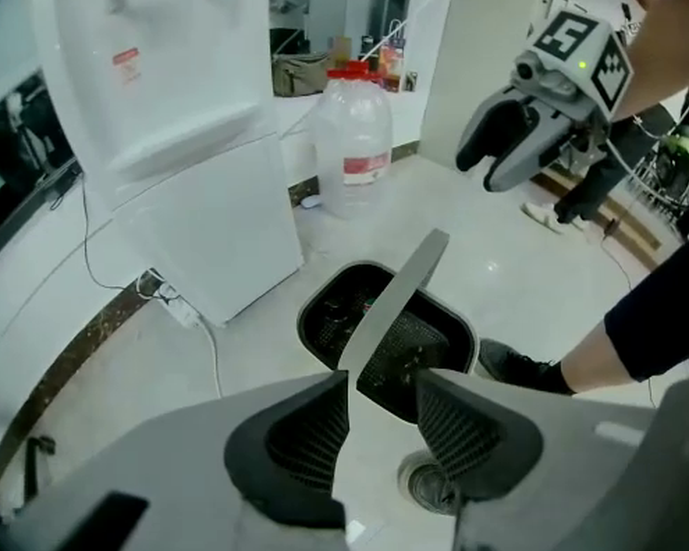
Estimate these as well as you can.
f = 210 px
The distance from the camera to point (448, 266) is 65 centimetres.
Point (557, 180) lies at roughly 100 centimetres from the camera.
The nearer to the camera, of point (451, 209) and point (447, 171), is point (451, 209).
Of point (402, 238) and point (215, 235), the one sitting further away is point (402, 238).
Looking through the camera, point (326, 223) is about 79 centimetres away.
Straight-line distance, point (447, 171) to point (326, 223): 84 centimetres.
